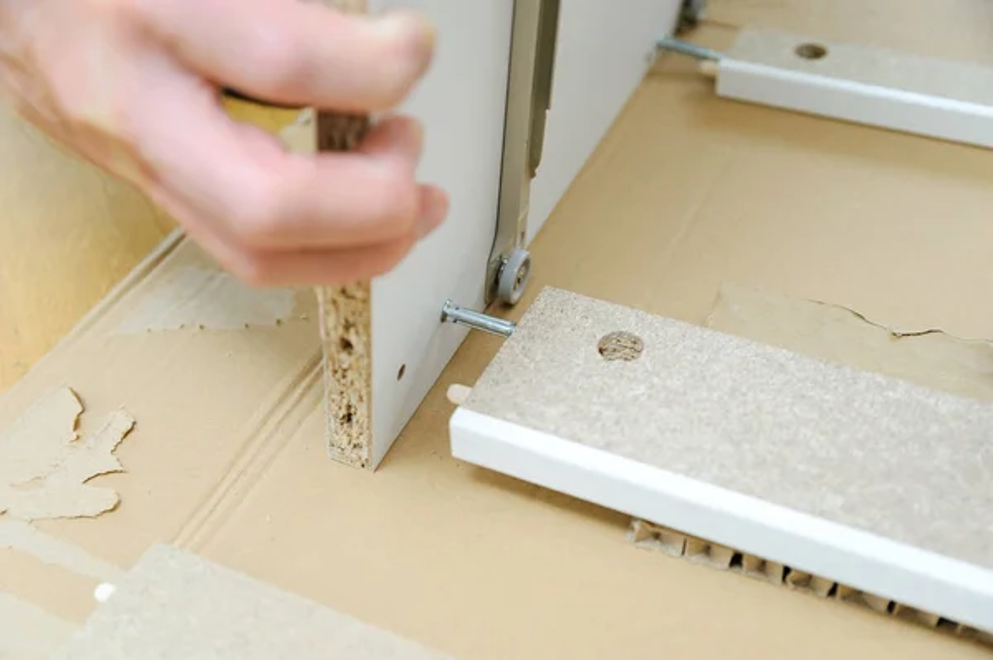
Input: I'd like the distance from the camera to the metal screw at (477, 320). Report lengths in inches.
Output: Roughly 20.6 inches.
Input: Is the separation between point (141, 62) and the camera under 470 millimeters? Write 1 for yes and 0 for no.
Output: 1
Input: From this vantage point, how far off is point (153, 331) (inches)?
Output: About 21.6 inches.
